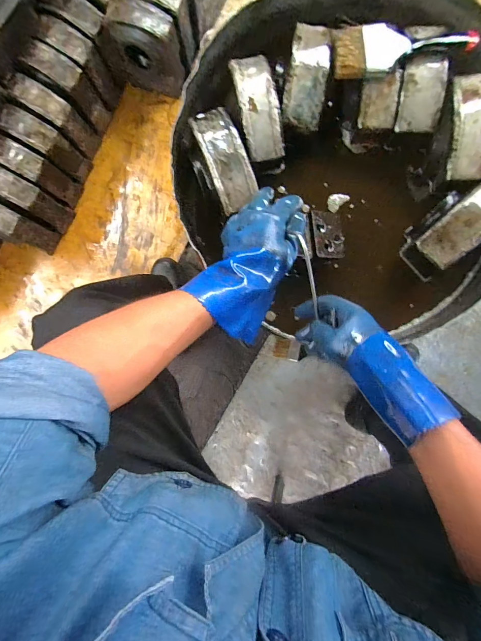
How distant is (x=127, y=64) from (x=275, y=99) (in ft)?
2.18

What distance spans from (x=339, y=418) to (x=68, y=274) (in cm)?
92.8

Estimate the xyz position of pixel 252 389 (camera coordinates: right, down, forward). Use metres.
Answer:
(0.036, 0.203, 0.847)

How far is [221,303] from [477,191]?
441mm

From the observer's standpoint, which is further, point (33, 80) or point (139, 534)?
point (33, 80)

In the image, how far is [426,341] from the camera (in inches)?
32.54

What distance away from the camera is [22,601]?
148 mm

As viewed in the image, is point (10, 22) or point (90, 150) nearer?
point (10, 22)

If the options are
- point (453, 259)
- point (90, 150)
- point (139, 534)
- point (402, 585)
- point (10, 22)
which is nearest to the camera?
point (139, 534)

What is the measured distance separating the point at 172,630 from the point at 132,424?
0.802 feet

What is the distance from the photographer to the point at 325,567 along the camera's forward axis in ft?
0.82

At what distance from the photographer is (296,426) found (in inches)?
33.26

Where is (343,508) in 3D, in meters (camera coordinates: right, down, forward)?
(0.151, 0.277, 0.417)

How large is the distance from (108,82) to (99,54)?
2.68 inches

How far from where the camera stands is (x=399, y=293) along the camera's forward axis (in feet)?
1.86

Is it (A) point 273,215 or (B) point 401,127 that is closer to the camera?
(A) point 273,215

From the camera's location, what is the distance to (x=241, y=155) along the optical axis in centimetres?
46.4

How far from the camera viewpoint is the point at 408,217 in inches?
22.19

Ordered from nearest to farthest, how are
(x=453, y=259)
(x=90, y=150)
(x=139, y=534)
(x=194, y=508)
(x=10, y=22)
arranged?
(x=139, y=534), (x=194, y=508), (x=453, y=259), (x=10, y=22), (x=90, y=150)

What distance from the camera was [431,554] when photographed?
0.33m

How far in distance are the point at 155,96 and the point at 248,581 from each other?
3.793 ft

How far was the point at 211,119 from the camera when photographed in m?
0.48

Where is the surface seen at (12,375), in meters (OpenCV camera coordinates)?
(-0.174, 0.043, 0.228)
